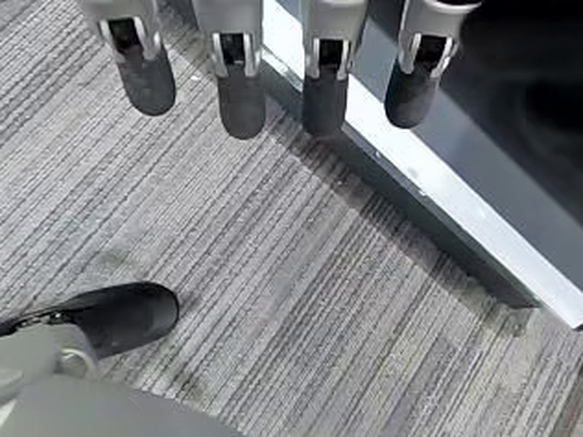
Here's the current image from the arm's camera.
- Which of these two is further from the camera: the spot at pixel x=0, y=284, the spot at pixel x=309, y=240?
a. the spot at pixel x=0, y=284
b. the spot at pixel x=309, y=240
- b
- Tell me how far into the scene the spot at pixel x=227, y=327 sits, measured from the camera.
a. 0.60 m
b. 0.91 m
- a
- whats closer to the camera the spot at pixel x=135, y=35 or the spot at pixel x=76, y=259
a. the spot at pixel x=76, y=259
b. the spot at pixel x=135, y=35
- b
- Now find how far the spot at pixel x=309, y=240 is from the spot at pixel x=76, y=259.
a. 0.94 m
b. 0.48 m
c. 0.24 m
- c
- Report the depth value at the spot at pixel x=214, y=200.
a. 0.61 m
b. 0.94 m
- a
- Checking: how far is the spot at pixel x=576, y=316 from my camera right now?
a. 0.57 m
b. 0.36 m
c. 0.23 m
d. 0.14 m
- a
